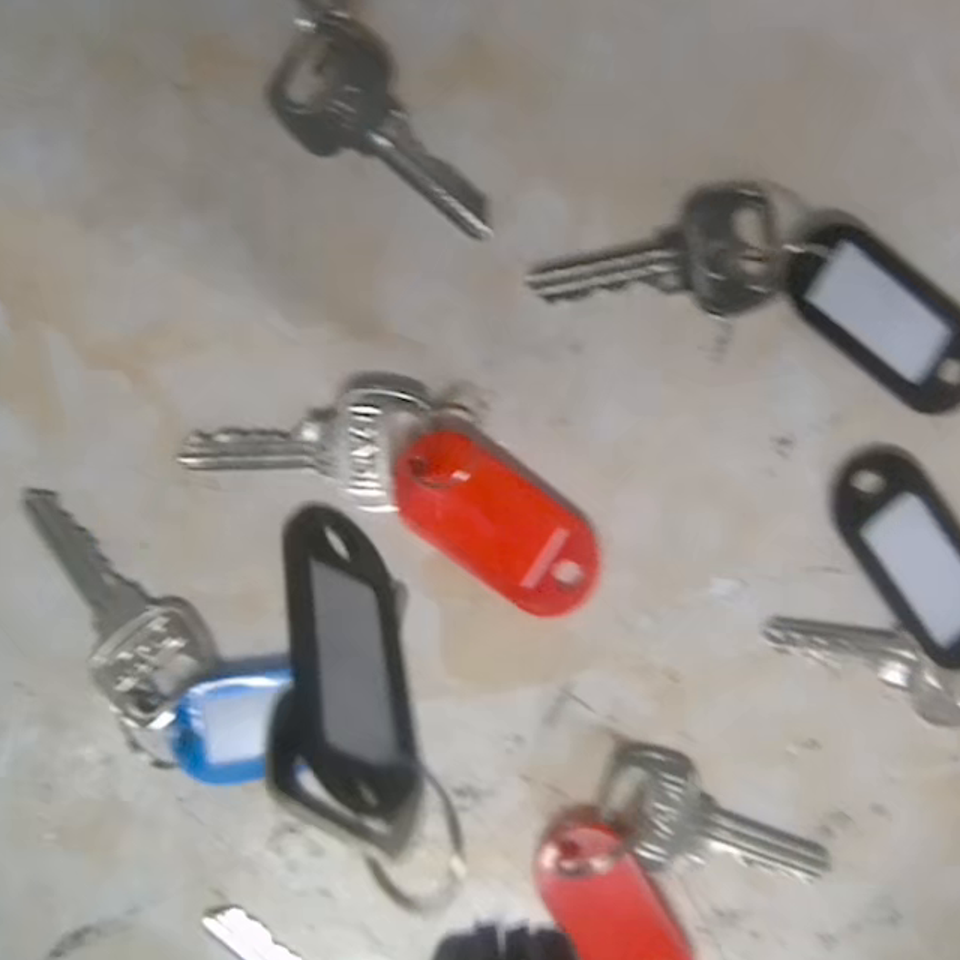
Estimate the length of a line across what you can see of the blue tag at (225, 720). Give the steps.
Real size ≈ 2.5 cm
Endpoints: (207, 783), (241, 668)
Size in the image = sqrt((241 - 207)^2 + (783 - 668)^2) = 120 px
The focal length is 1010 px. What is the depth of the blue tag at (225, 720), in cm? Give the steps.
Depth = focal length * real size / size in the image = 1010 * 2.5 / 120 = 21.0 cm
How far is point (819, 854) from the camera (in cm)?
22.1
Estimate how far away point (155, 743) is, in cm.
21.4
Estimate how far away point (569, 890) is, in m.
0.216
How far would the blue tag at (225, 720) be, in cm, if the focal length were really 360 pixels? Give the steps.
Depth = focal length * real size / size in the image = 360 * 2.5 / 120 = 7.5 cm
